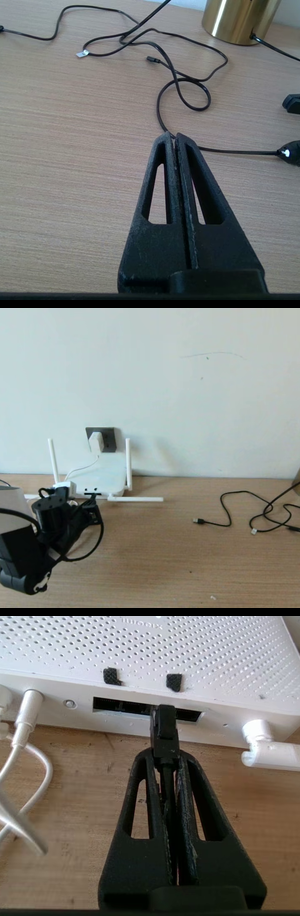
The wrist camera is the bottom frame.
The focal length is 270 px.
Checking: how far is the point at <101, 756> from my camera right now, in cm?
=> Looks like 14.1cm.
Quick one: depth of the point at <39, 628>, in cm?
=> Around 13.4cm.
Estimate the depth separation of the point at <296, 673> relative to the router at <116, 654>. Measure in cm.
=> The point at <296, 673> is farther by 2.1cm.
